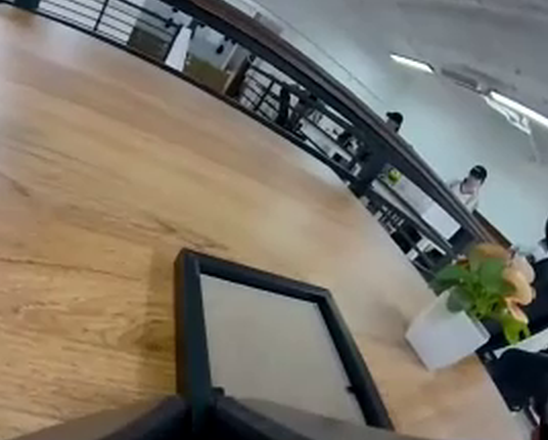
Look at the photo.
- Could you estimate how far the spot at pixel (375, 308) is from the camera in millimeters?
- 332 mm
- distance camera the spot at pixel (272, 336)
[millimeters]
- 152 mm
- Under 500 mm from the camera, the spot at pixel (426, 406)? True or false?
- True
